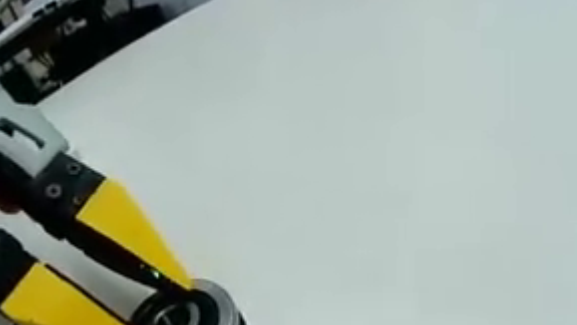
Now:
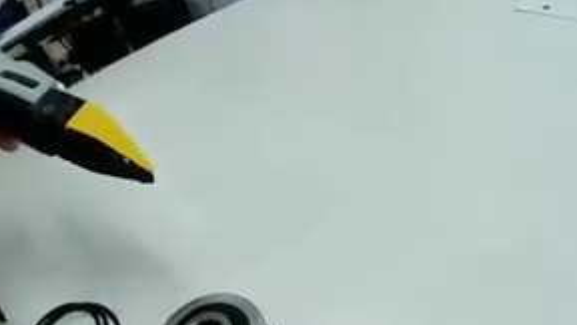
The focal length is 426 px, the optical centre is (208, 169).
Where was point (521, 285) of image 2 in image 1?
[512, 259]
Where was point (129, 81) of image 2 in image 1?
[102, 90]
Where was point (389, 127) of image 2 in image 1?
[361, 108]
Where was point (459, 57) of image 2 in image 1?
[432, 33]
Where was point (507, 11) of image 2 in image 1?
out of view
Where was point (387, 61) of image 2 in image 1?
[358, 44]
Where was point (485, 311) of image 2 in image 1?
[474, 290]
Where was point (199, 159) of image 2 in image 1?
[167, 156]
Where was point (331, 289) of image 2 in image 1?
[303, 279]
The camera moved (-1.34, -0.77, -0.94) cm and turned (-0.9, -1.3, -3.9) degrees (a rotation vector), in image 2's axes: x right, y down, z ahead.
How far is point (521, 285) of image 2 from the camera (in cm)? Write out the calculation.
Same point in image 1: (512, 259)
Lens distortion: too large to triangulate
Depth ≈ 12.7 cm
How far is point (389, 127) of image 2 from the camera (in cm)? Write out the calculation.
Same point in image 1: (361, 108)
Lens distortion: too large to triangulate
Depth ≈ 24.5 cm
